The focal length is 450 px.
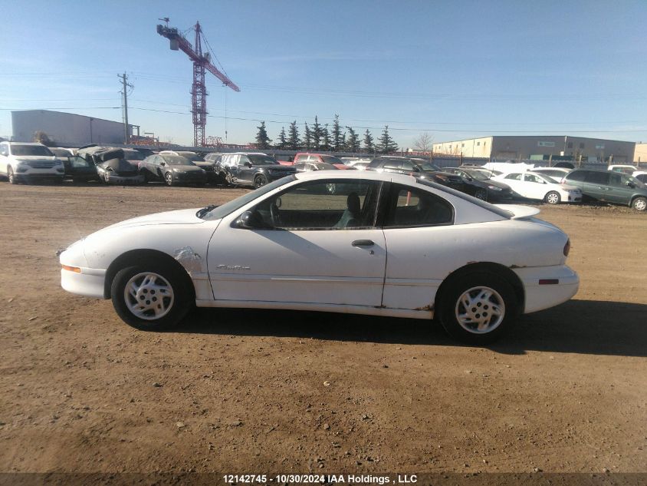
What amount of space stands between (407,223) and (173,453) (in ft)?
8.68

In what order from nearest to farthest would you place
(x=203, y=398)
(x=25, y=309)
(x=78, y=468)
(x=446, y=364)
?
1. (x=78, y=468)
2. (x=203, y=398)
3. (x=446, y=364)
4. (x=25, y=309)

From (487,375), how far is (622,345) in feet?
5.44

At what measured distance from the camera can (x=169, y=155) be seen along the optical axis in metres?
22.3

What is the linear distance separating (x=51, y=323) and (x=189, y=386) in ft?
6.46

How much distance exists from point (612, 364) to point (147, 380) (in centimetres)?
382

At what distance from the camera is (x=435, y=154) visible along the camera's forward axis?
52987 millimetres

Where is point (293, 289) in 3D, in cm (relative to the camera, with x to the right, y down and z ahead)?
(-28, 43, 410)

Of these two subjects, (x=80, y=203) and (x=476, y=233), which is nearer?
(x=476, y=233)

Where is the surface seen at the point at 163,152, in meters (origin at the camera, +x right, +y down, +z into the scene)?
(-8.27, -4.69, 23.24)

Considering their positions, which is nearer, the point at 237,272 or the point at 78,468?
the point at 78,468

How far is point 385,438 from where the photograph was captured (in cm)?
275

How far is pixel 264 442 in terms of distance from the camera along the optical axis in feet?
8.79

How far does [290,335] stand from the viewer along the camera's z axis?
4.27 meters

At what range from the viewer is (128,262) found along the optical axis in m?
4.16

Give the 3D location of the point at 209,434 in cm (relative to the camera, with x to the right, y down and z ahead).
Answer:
(-69, 117, 274)

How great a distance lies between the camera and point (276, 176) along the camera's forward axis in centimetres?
2058

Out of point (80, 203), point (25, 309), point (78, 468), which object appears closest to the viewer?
point (78, 468)

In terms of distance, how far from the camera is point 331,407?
3.07m

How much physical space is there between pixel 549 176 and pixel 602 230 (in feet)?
31.7

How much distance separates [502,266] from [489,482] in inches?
79.9

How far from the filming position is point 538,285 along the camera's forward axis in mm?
4025

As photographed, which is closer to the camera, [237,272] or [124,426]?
[124,426]
